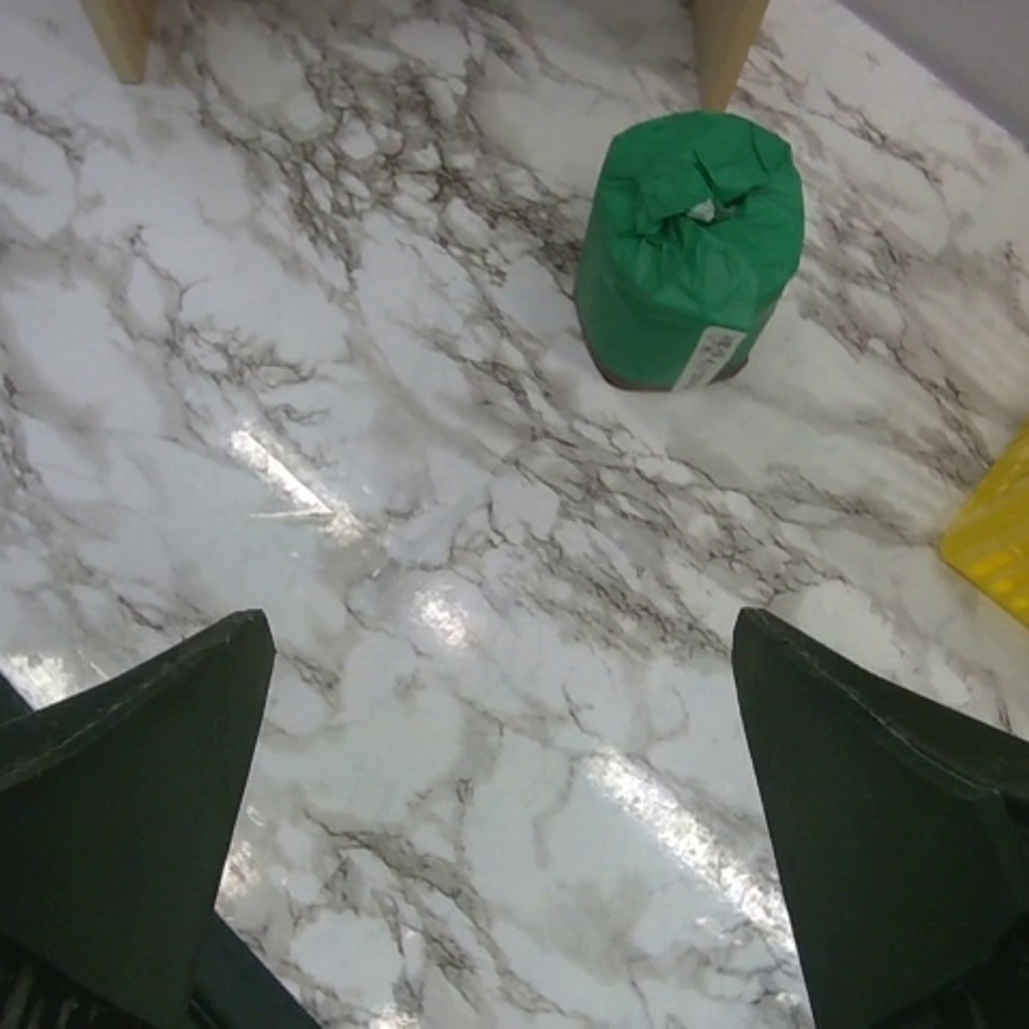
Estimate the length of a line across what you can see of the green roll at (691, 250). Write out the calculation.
Real size ≈ 14.6 cm
Endpoints: (659, 389), (723, 113)
Apparent size = √((723 - 659)² + (389 - 113)²) = 283 px
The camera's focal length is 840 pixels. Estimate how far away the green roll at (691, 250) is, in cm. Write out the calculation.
Depth = focal length × real size / apparent size = 840 × 14.6 / 283 = 43.3 cm
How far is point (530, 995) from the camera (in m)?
0.405
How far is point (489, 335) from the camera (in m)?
0.508
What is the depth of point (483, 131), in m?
0.552
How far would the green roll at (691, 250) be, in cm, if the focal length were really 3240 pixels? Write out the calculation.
Depth = focal length × real size / apparent size = 3240 × 14.6 / 283 = 167.2 cm
